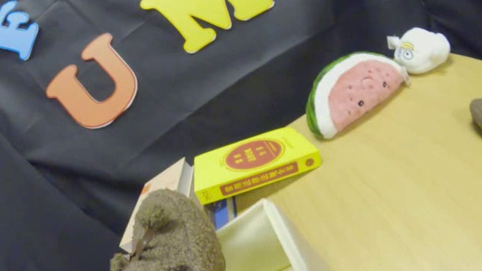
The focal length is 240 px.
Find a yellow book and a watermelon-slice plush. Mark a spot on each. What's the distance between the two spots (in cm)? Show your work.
Yellow book: at (256, 164), depth: about 49.6 cm
Watermelon-slice plush: at (353, 93), depth: about 45.9 cm
Gap in the image plane: about 28.9 cm
Depth gap = 49.6 - 45.9 = 3.7 cm
Distance = sqrt(gap in the image plane^2 + depth gap^2) = sqrt(28.9^2 + 3.7^2) = 29.1 cm
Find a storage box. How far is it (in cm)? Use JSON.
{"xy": [292, 256], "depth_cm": 17.7}
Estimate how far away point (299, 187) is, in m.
0.471
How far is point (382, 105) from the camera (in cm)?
50.8
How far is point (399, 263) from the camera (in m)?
0.219
